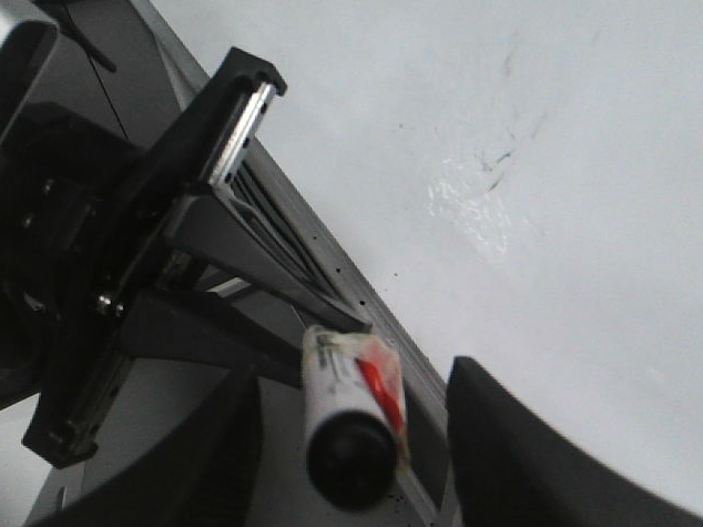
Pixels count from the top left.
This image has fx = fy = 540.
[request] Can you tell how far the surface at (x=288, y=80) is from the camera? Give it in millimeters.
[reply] 416 mm
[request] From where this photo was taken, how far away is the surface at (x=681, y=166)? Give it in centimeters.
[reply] 22.5 cm
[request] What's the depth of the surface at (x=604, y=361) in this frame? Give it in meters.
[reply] 0.234 m
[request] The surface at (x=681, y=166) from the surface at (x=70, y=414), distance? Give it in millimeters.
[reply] 254 mm
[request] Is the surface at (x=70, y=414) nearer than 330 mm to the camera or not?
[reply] Yes
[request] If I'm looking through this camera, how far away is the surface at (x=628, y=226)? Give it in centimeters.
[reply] 23.6 cm
